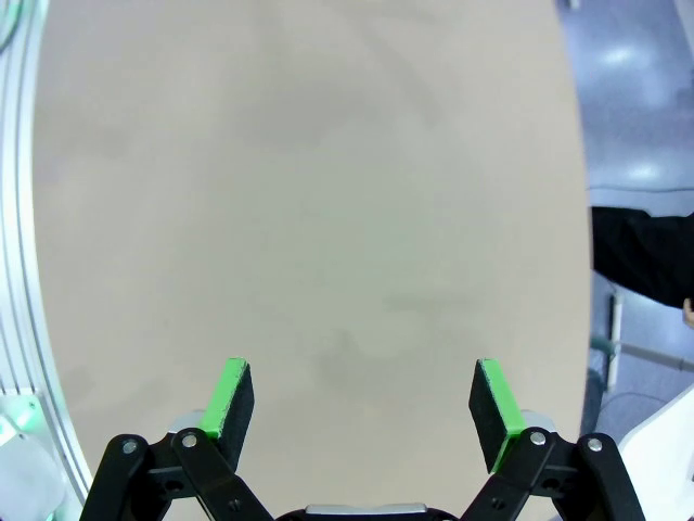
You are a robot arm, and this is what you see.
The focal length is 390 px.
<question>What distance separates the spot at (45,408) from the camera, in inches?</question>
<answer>Roughly 15 in from the viewpoint.</answer>
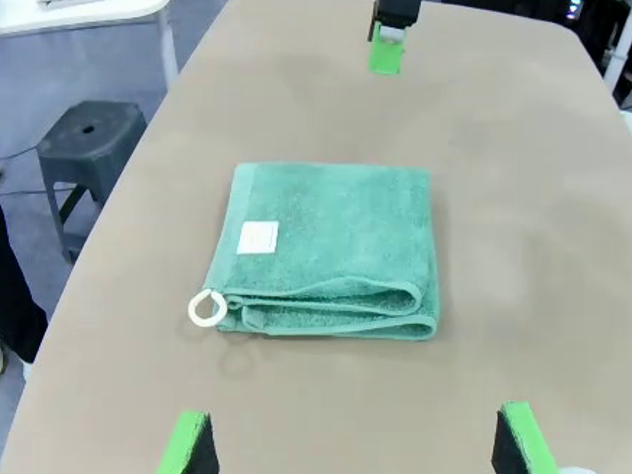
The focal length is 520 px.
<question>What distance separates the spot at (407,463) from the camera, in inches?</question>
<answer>Roughly 13 in from the viewpoint.</answer>
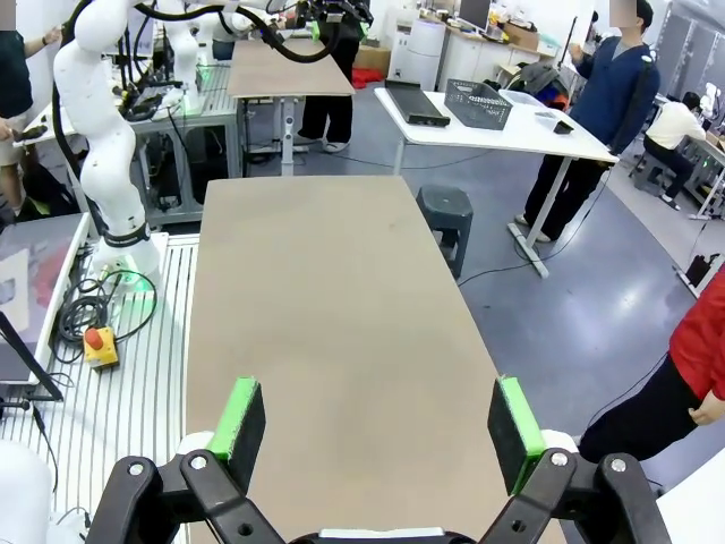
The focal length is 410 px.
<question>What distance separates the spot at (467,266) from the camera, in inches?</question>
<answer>Roughly 94 in from the viewpoint.</answer>
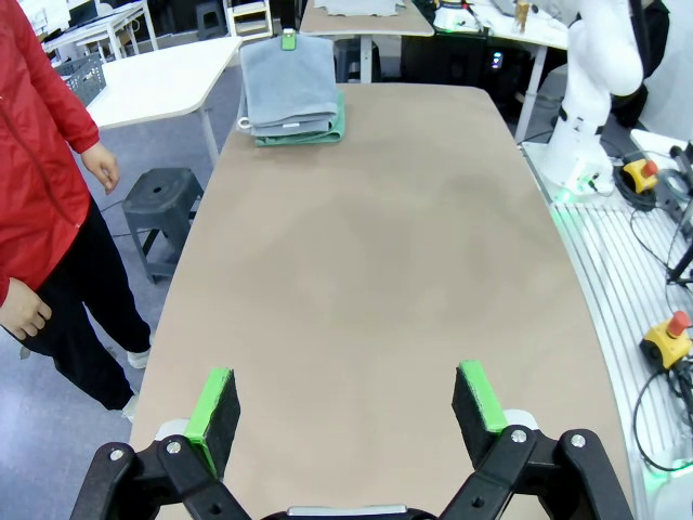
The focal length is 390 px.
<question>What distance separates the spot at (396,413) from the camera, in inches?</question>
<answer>Roughly 16 in from the viewpoint.</answer>
